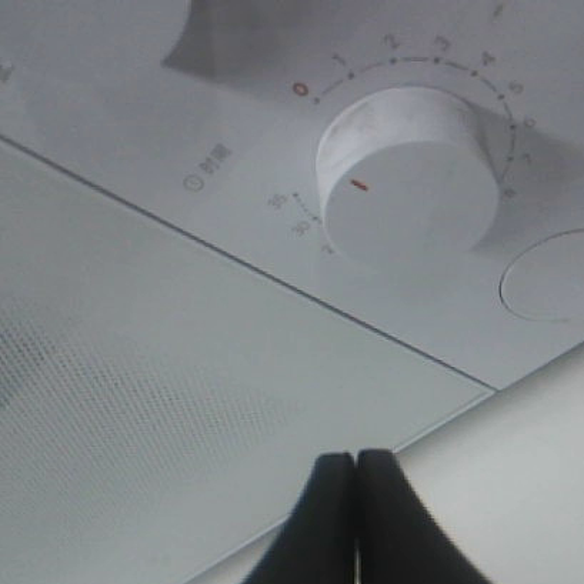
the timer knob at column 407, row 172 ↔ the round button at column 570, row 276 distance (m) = 0.072
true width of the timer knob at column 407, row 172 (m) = 0.034
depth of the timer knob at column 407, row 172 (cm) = 13.6
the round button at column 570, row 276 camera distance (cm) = 18.8
